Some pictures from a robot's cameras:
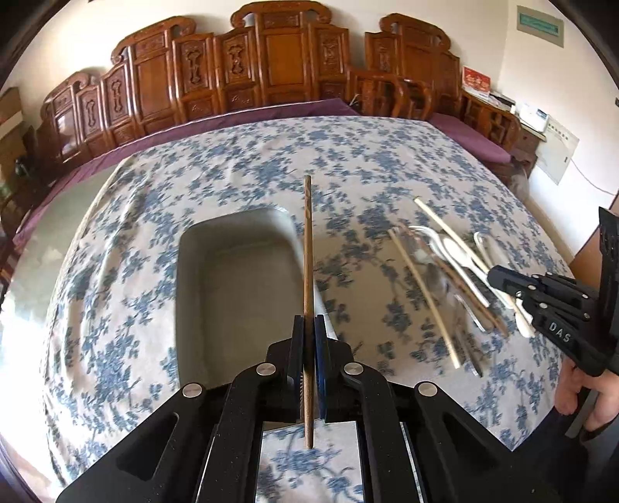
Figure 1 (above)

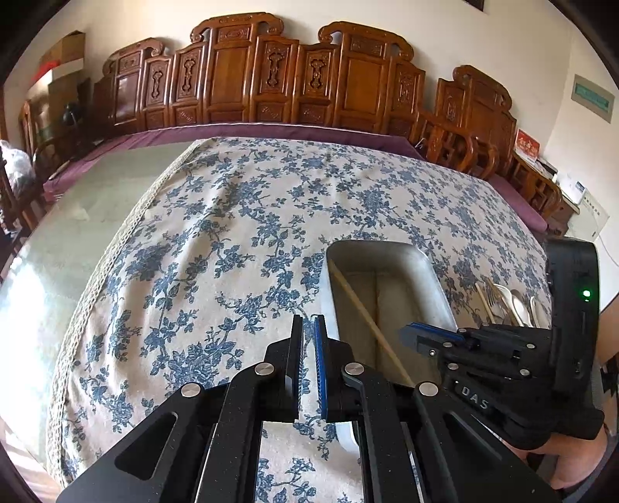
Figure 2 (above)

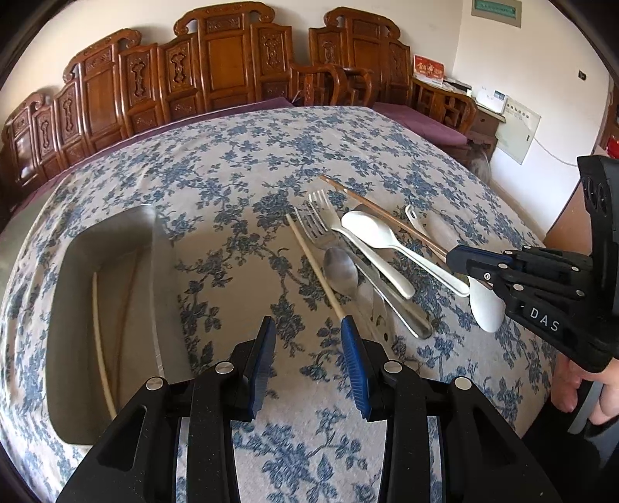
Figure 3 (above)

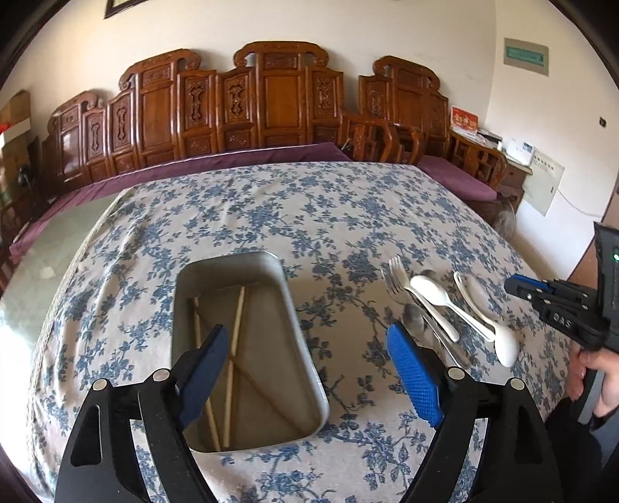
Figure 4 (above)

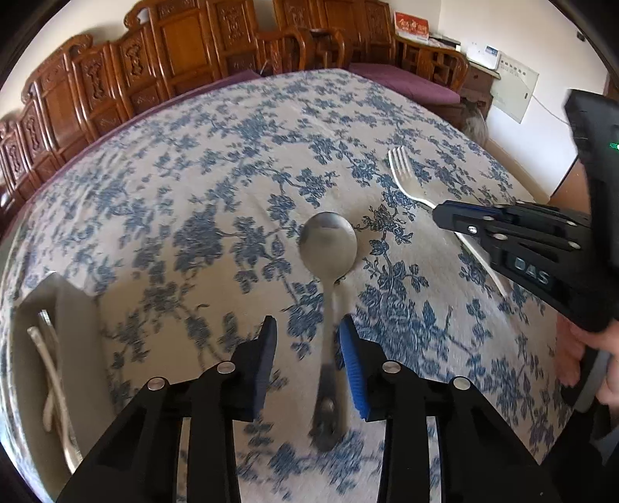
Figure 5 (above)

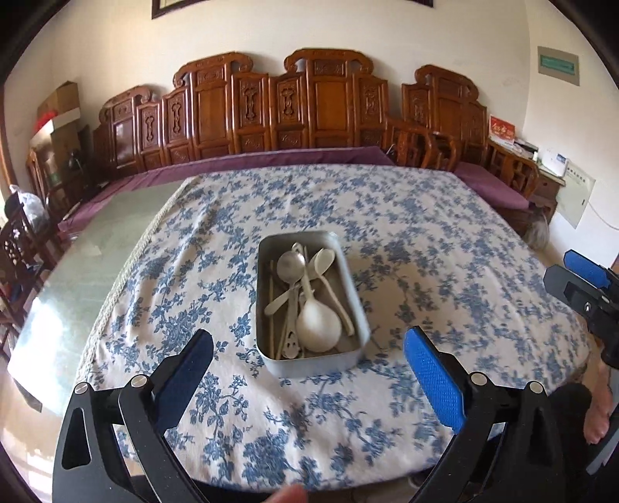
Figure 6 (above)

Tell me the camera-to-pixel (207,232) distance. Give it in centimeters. Estimated at 47.1 centimetres.
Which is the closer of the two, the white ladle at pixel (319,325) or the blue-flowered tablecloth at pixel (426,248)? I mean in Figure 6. Should be the white ladle.
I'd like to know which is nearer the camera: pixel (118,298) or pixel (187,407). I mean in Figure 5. Looks like pixel (187,407).
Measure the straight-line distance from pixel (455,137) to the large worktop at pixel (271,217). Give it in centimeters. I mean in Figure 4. Approximately 152.4 centimetres.
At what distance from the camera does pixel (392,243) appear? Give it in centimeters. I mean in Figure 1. Pixel (392,243) sits about 29.3 centimetres away.
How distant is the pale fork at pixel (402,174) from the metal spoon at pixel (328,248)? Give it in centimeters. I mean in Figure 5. It's about 10.2 centimetres.
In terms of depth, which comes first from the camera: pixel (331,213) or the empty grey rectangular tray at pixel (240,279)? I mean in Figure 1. The nearer one is the empty grey rectangular tray at pixel (240,279).
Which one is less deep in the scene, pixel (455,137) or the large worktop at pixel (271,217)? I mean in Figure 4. Pretty sure it's the large worktop at pixel (271,217).
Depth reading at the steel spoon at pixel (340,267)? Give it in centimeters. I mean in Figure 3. 21.5 centimetres from the camera.
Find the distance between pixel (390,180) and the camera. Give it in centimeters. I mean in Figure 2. Its depth is about 48.9 centimetres.
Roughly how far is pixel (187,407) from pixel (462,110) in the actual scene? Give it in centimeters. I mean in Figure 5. Somewhere around 130.3 centimetres.
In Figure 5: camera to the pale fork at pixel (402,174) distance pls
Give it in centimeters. 19.2 centimetres.
